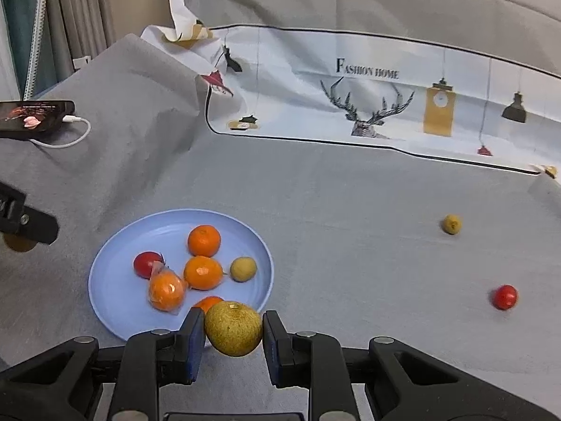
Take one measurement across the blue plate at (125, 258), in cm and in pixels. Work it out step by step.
True size ~ 20.3 cm
Edge pixels: (87, 288), (268, 248)
Size in pixels = sqrt((268 - 87)**2 + (288 - 248)**2) = 185 px
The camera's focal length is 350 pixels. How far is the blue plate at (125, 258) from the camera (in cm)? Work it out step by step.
Distance = focal length * true size / size in pixels = 350 * 20.3 / 185 = 38.4 cm
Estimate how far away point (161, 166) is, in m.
0.522
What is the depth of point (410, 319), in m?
0.337
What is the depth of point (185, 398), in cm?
29.1
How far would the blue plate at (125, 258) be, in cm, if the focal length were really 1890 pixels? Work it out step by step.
Distance = focal length * true size / size in pixels = 1890 * 20.3 / 185 = 207.4 cm
